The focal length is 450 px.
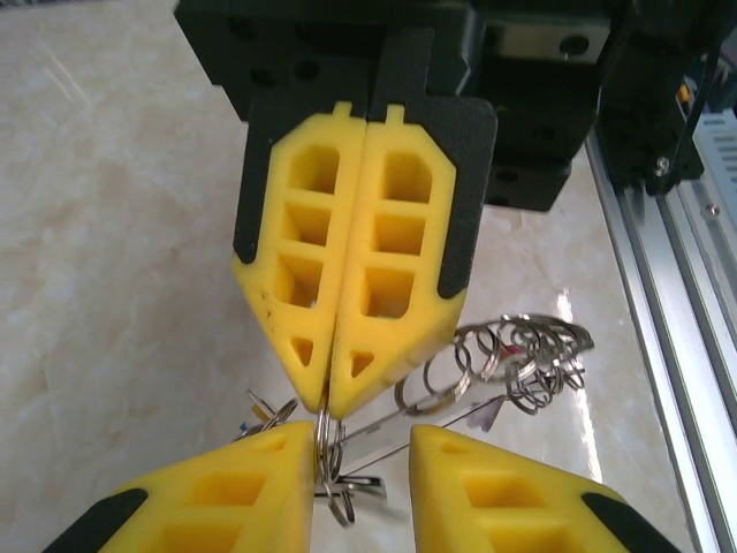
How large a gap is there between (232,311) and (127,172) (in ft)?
0.65

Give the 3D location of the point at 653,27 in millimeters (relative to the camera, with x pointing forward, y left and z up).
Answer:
(314, -205, 177)

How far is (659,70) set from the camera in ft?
1.12

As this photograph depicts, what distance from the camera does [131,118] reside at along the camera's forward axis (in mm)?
471

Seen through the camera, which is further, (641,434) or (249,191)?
(641,434)

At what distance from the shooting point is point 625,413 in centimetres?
29.5

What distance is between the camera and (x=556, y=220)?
1.194 ft

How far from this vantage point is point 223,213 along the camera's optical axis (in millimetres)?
402

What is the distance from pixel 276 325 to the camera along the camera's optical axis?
0.314 feet

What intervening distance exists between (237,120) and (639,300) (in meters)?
0.39

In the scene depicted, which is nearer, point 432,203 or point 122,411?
point 432,203

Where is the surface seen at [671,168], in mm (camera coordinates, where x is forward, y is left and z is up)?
(356, -248, 89)

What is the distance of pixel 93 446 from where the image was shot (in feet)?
1.06

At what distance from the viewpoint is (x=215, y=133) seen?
1.468 ft

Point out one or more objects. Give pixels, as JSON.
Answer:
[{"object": "keyring", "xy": [326, 453]}]

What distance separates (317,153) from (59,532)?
1.116 feet

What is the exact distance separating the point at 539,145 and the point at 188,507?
11.7 centimetres

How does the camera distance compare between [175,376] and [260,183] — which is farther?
[175,376]
